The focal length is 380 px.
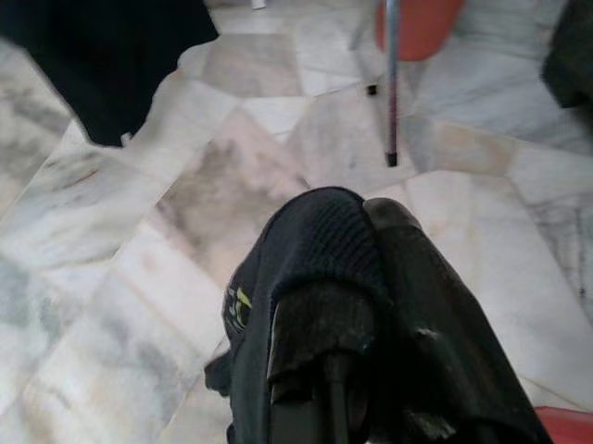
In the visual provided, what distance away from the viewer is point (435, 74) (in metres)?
0.95

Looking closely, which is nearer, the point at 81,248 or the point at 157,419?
the point at 157,419

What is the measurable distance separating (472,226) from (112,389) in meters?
0.77

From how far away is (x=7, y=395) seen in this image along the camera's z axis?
677 mm

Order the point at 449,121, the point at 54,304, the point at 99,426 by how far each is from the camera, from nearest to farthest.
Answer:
the point at 99,426 < the point at 54,304 < the point at 449,121

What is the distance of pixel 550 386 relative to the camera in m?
0.65

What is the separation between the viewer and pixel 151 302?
2.421 feet

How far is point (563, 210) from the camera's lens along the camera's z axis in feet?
2.62

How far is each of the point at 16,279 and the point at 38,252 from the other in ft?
0.22

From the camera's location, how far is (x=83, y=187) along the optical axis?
86.2 cm

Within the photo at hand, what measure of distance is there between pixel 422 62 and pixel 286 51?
36.3 centimetres

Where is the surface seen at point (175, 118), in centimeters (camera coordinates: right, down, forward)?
(-30.4, -24.6, 93.3)

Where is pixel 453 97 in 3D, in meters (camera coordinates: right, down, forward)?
(0.387, -0.295, 0.919)

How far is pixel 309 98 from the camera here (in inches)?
36.89

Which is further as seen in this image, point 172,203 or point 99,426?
point 172,203

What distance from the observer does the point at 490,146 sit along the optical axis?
85.8cm

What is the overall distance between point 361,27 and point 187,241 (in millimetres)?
758

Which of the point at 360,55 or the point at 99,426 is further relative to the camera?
the point at 360,55

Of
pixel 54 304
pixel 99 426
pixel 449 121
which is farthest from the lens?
pixel 449 121

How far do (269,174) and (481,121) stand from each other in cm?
52.1

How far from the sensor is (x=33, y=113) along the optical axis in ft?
3.16

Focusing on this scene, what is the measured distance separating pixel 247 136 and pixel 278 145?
0.08 metres

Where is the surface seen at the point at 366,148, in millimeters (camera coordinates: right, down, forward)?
(161, -159, 865)
